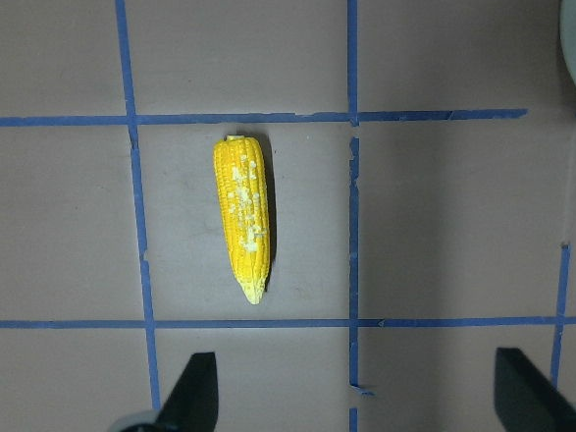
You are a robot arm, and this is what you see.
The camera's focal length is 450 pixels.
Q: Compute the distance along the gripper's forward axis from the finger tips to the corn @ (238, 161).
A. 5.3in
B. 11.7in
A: B
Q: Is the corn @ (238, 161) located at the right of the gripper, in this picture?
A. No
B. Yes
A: A
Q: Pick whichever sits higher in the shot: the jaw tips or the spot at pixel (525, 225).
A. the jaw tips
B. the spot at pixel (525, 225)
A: B
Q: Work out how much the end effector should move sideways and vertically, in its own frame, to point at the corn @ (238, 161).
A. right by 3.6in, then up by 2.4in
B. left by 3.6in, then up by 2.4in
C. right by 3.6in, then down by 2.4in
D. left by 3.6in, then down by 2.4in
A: B
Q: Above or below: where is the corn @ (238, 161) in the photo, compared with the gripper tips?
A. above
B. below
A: A
